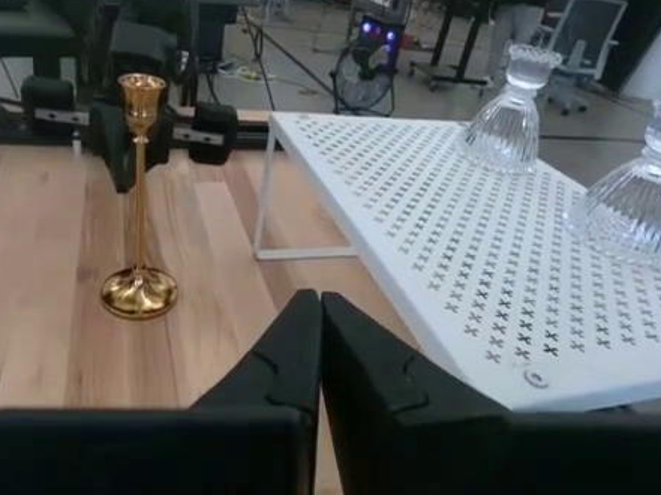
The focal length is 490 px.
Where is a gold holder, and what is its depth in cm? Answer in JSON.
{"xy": [141, 291], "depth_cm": 41.8}
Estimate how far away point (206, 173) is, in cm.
64.7
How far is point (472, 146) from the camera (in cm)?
40.4
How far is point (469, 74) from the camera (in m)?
4.492
